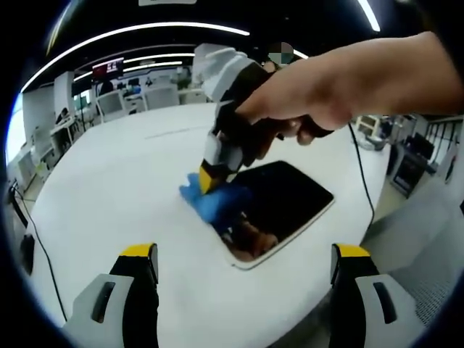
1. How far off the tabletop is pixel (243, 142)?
4.3 inches
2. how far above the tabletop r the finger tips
2.2 inches
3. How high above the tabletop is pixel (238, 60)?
7.7 inches
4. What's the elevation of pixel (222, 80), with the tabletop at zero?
6.7 inches
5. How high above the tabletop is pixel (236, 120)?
5.2 inches
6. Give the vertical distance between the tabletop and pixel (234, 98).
6.0 inches
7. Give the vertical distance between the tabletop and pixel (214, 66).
7.5 inches
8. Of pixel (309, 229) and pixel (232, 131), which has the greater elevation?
pixel (232, 131)
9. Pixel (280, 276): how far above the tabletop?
0.0 inches
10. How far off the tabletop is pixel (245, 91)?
6.3 inches
